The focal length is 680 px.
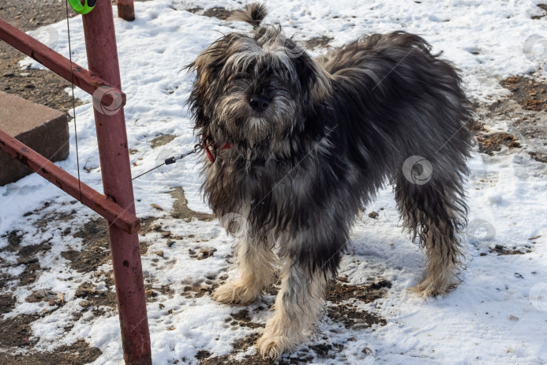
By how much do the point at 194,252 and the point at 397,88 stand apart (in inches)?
70.5

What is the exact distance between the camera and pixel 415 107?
3980 mm

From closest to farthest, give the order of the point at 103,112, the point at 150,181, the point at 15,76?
the point at 103,112 < the point at 150,181 < the point at 15,76

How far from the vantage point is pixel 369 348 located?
3910 mm

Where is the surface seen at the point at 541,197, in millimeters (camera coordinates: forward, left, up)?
(5157, -2035, -111)

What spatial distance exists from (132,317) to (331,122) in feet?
4.68

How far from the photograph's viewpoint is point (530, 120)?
20.0ft

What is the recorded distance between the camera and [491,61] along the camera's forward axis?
6.98 m

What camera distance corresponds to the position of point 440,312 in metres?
4.23

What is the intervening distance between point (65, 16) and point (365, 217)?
479 centimetres

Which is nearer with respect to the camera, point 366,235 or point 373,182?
point 373,182

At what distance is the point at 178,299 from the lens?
14.0 feet

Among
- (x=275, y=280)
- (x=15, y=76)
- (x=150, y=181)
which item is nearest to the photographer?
(x=275, y=280)

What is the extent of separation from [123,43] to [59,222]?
3.04m

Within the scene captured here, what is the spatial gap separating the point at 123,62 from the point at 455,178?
13.5 ft

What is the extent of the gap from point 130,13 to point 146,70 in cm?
117

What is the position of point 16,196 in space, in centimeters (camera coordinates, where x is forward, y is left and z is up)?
(512, 193, -10)

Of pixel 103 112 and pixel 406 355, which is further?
pixel 406 355

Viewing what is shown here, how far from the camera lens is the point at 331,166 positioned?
364cm

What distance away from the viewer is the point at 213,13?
8103 mm

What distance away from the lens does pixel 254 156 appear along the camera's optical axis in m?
3.43

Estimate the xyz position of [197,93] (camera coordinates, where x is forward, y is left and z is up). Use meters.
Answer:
(3.45, 0.38, 0.45)

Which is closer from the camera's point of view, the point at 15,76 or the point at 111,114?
the point at 111,114
